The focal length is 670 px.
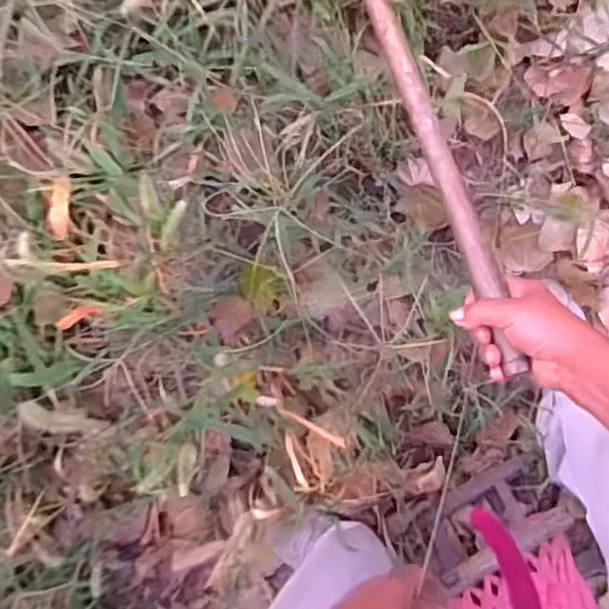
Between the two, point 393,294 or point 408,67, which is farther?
point 393,294

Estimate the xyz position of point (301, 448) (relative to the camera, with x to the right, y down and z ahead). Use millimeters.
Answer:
(1, 191, 934)

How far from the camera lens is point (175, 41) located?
779 mm

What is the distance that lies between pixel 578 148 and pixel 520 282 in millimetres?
508

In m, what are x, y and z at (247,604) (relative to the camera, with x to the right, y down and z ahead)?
(-0.084, 0.472, 1.137)

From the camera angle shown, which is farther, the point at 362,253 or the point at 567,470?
the point at 362,253

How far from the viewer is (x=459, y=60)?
0.946 metres

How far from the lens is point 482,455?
1.057 metres

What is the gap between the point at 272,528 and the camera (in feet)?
3.781

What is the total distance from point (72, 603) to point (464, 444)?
625mm

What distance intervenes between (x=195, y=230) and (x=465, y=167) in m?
0.426

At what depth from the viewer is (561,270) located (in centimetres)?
99.8

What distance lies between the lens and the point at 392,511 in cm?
105.5

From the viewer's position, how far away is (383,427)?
98.0 cm

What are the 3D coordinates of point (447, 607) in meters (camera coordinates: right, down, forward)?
(0.195, 0.400, 0.917)

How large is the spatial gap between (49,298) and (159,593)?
546 mm

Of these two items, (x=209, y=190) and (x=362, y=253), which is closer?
(x=209, y=190)

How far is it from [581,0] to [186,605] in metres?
1.147

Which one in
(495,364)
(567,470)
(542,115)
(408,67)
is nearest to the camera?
(495,364)

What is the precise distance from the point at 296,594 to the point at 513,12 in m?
0.857

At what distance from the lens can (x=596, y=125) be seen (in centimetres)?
91.3

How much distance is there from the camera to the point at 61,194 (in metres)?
0.606

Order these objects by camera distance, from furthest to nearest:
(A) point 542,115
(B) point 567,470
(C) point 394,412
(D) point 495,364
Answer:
(C) point 394,412
(A) point 542,115
(B) point 567,470
(D) point 495,364
